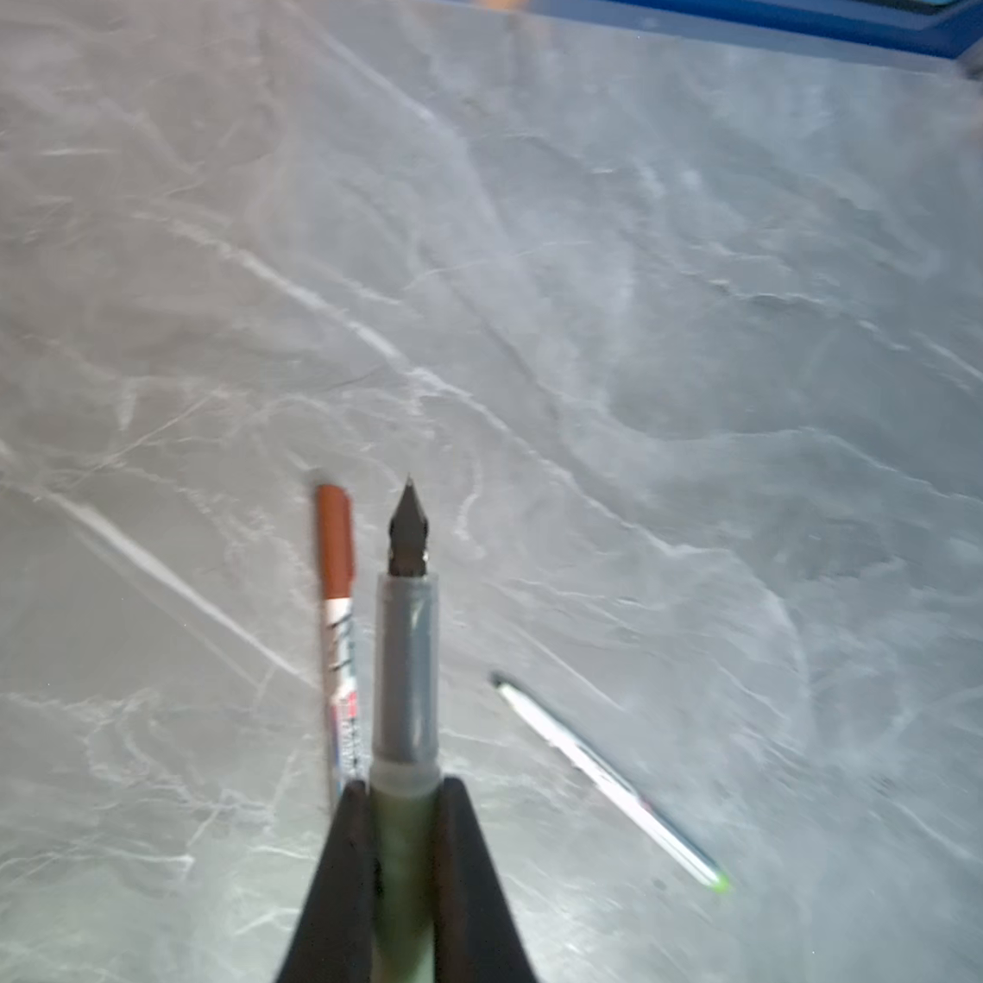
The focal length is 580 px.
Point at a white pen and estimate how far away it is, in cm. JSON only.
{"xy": [532, 713], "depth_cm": 24.0}
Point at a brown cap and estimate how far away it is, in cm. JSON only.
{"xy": [336, 547], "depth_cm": 22.6}
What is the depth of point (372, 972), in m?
0.061
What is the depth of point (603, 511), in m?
0.280
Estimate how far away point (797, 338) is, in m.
0.348
